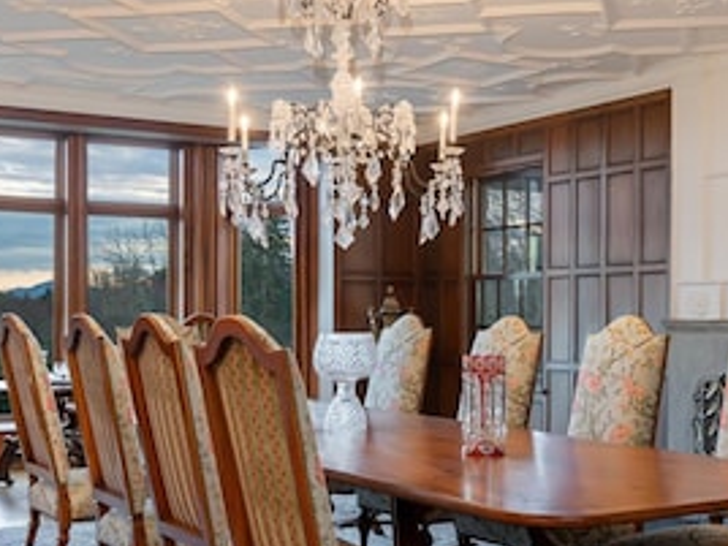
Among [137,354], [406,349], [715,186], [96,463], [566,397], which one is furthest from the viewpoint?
[566,397]

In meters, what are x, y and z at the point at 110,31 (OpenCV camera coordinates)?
(-1.31, -1.25, 5.76)

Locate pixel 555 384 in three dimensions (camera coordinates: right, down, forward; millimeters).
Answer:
(1333, 775, 7246)

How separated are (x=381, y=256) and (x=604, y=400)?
488 cm

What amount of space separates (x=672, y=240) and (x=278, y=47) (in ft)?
8.42

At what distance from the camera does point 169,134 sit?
315 inches

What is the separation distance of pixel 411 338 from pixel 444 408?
3.38 metres

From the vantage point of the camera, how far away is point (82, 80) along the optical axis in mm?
7084

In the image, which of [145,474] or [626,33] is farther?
[626,33]

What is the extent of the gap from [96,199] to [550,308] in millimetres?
3576

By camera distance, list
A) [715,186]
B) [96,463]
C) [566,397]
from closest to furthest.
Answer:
1. [96,463]
2. [715,186]
3. [566,397]

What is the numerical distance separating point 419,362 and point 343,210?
1.00 meters

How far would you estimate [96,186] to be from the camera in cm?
841

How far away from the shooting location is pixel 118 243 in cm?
847

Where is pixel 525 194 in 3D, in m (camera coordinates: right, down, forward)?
(1.21, -0.58, 7.85)

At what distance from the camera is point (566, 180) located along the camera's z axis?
23.8 ft

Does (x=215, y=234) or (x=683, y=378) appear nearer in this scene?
(x=683, y=378)

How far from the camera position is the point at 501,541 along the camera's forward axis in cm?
365

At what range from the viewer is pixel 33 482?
175 inches

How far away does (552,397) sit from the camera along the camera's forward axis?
23.8ft

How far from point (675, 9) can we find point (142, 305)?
4.92 metres

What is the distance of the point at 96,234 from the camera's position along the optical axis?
27.6ft

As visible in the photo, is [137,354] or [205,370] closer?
[205,370]
